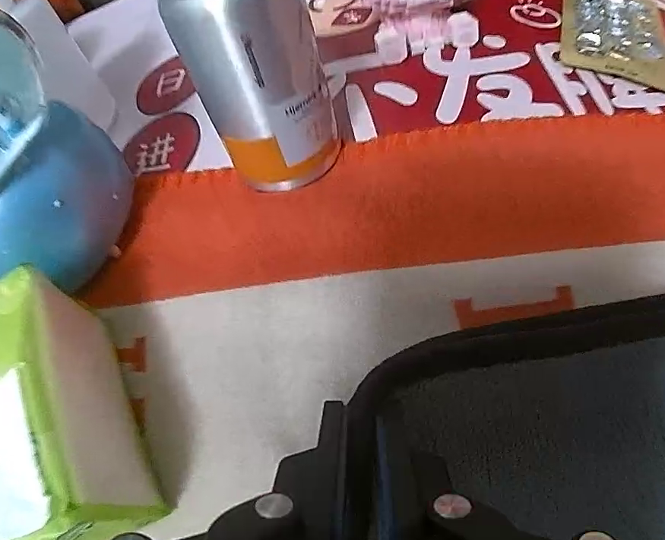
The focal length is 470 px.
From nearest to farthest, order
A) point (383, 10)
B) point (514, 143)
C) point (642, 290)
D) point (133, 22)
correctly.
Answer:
1. point (642, 290)
2. point (514, 143)
3. point (383, 10)
4. point (133, 22)

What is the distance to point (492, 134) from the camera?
0.204 meters

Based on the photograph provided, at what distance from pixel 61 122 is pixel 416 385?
7.22 inches

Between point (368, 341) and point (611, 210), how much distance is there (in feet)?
0.385

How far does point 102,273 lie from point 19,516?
0.432 feet

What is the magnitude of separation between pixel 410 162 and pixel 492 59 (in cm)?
9.2

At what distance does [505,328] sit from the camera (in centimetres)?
15.1

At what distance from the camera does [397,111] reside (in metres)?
0.223

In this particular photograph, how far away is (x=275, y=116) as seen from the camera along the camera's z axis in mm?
177

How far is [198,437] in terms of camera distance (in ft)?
0.537

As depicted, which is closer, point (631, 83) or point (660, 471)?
point (660, 471)

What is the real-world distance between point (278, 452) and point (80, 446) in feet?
0.225

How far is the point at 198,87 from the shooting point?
0.169 meters

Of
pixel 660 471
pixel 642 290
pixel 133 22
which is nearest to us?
pixel 660 471

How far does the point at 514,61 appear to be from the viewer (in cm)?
22.8

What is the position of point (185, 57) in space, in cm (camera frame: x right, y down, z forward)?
(-5.5, -8.0, 15.7)

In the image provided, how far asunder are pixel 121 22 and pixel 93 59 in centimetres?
5.6

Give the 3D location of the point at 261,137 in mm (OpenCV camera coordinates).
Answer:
(-29, -54, 184)

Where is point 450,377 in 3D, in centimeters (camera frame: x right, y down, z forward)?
(3.7, 3.4, 14.2)

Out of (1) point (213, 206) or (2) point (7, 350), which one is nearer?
(2) point (7, 350)

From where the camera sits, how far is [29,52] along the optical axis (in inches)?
5.85

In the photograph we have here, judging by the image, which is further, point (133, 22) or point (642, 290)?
point (133, 22)

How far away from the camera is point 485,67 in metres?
0.229
